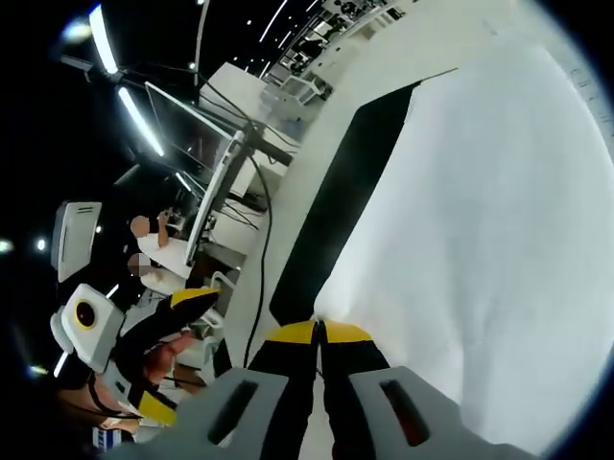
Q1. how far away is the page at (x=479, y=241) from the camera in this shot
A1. Close to 0.077 meters.

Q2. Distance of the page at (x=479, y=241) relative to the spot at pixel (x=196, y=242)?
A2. Just about 0.386 meters.

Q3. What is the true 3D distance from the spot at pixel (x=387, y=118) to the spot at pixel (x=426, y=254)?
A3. ~0.173 meters

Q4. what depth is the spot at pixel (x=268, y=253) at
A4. The spot at pixel (x=268, y=253) sits about 0.307 meters away.

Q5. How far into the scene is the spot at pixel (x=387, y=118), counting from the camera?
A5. The camera is 0.195 meters from the spot at pixel (x=387, y=118).

